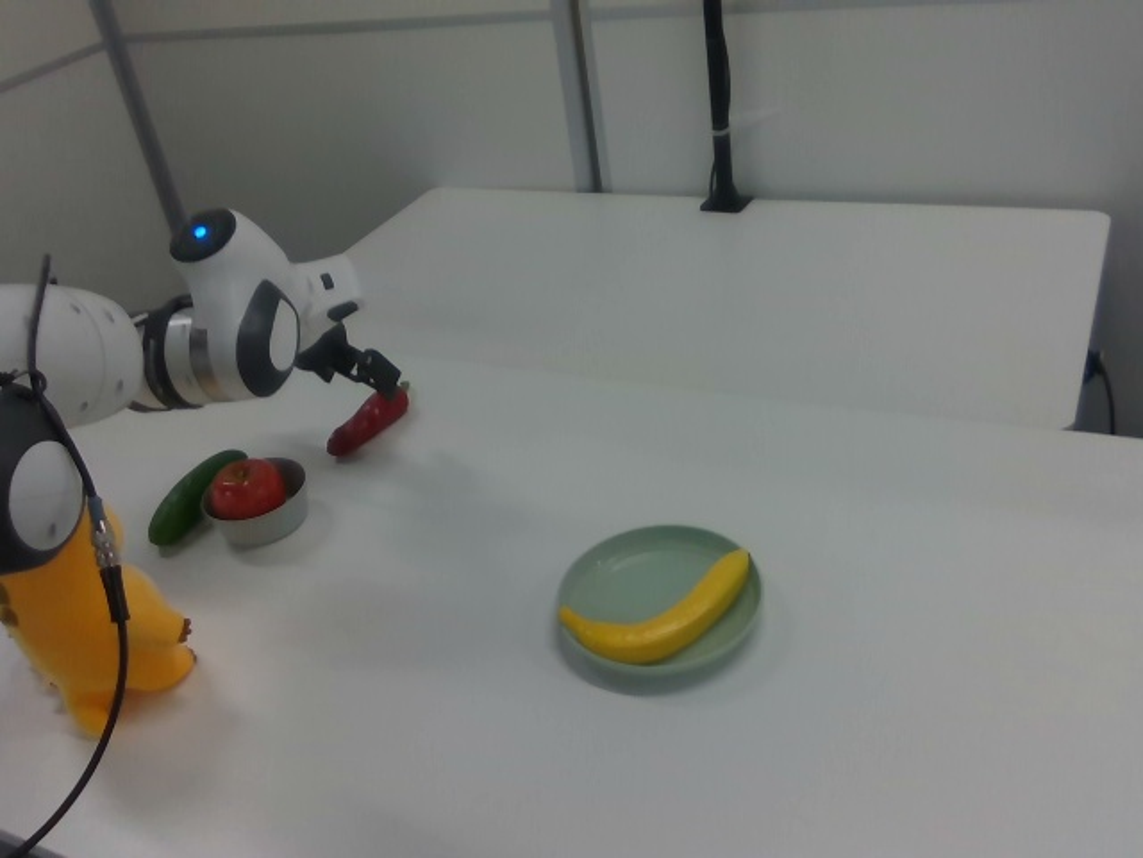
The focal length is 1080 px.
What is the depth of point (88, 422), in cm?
82.3
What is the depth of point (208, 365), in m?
1.02
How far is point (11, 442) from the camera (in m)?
0.66
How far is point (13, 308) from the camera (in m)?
0.74
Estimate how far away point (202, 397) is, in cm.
105.2
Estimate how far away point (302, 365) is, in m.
1.21
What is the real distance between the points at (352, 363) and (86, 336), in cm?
46.3
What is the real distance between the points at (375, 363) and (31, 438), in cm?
58.2
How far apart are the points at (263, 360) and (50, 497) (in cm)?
37.8
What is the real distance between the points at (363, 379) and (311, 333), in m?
0.12
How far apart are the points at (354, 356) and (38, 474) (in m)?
0.59
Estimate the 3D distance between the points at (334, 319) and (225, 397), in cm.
16.4
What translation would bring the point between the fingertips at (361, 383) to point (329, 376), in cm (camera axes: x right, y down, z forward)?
-4.2, -0.9, 1.0
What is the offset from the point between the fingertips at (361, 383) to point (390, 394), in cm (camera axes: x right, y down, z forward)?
4.1, 1.4, -3.2
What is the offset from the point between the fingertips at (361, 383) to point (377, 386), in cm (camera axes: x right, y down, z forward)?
3.1, 0.7, -6.4
